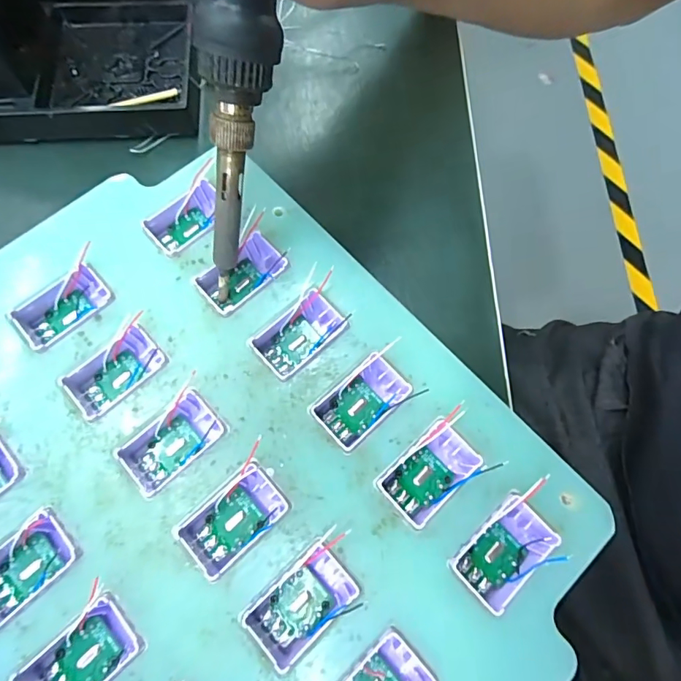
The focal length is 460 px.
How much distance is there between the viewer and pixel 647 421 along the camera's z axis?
0.319 metres

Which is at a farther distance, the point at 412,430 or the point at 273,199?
the point at 273,199

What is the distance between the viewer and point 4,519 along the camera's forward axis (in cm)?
13.9

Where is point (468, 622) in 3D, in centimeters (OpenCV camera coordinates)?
(3.8, 8.3, 13.3)

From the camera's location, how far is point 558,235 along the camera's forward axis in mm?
1104

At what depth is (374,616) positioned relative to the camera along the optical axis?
13.3 centimetres

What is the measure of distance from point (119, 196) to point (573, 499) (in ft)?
0.640

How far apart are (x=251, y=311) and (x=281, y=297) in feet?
0.039

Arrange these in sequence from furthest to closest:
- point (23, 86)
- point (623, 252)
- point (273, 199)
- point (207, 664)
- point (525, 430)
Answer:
point (623, 252), point (23, 86), point (273, 199), point (525, 430), point (207, 664)

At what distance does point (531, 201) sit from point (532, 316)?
1.041ft

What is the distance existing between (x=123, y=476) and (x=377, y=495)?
81 mm

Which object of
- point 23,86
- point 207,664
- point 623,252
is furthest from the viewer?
point 623,252

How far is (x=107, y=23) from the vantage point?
0.766 ft

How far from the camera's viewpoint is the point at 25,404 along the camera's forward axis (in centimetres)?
15.1

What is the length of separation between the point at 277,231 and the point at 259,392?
0.205ft

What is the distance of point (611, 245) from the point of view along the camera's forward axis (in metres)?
1.061

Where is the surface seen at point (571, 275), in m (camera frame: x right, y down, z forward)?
(0.538, -0.152, 1.062)

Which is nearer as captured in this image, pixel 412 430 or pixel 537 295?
pixel 412 430

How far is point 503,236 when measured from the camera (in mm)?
1137

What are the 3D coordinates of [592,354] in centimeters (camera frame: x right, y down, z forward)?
(21.3, 1.2, 38.4)

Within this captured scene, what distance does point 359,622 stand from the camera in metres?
0.133

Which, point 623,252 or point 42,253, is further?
point 623,252

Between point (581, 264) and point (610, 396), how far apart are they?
2.729 feet
